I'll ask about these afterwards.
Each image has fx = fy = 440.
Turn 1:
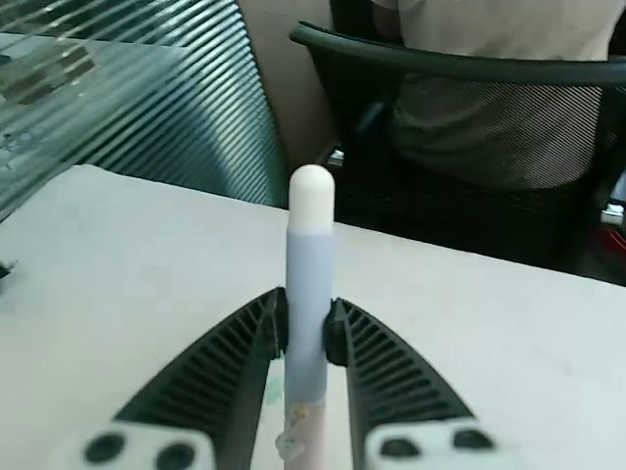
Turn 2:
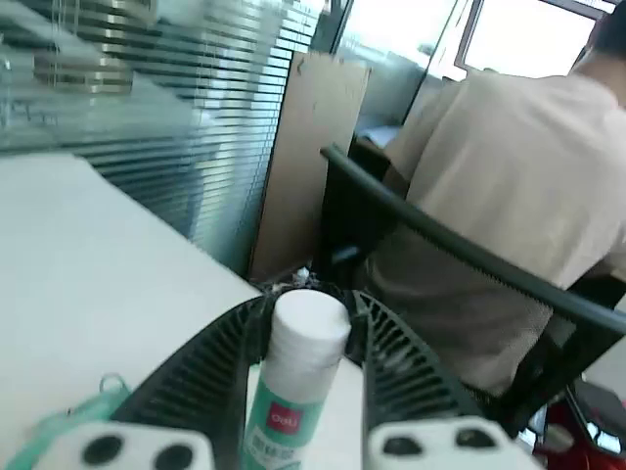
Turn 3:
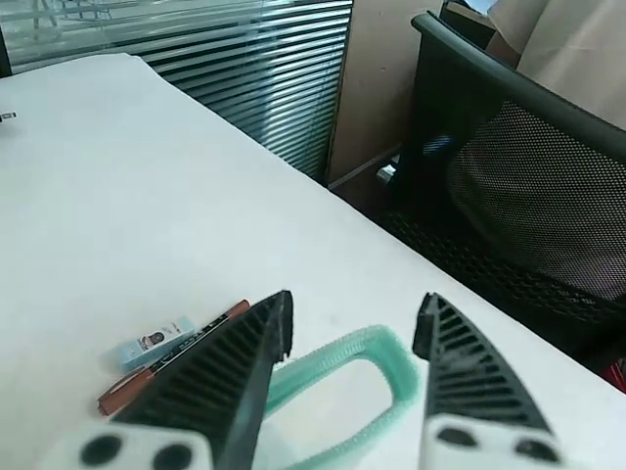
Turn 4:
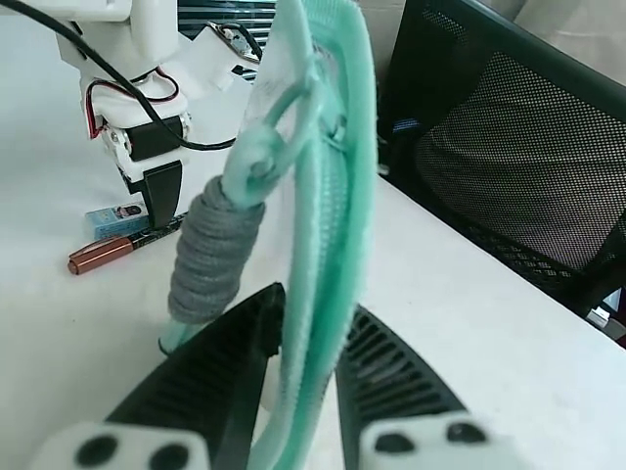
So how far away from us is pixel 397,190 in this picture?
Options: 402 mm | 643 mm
402 mm
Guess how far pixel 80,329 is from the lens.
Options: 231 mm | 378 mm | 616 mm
231 mm
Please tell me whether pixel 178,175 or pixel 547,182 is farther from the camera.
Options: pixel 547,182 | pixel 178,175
pixel 547,182
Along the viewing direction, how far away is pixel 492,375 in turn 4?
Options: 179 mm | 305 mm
305 mm
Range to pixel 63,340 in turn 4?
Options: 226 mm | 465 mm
226 mm
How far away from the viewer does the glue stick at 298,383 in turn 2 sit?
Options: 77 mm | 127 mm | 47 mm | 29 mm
127 mm
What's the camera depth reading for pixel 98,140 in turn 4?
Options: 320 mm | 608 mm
320 mm
